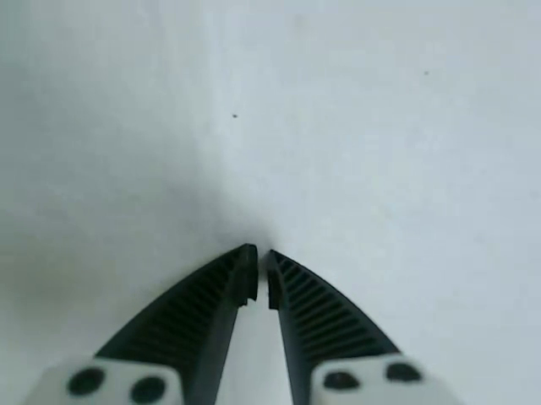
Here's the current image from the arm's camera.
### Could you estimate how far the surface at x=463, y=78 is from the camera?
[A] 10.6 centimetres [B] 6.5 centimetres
[A]

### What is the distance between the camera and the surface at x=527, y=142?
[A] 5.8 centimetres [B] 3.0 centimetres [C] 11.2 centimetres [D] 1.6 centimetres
[C]

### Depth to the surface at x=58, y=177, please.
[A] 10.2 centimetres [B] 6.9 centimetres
[A]

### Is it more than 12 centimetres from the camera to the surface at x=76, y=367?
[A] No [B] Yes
[A]

